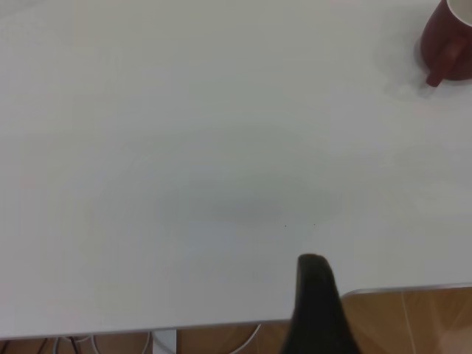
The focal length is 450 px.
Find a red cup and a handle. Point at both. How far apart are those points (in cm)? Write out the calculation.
Red cup: at (446, 40), depth ≈ 51.0 cm
Handle: at (448, 57), depth ≈ 49.8 cm
Difference in the image plane ≈ 2.3 cm
Depth difference = 51.0 − 49.8 = 1.2 cm
Distance = √(difference in the image plane² + depth difference²) = √(2.3² + 1.2²) = 2.6 cm
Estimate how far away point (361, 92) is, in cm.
55.5
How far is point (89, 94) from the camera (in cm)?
56.2
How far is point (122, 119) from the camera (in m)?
0.55
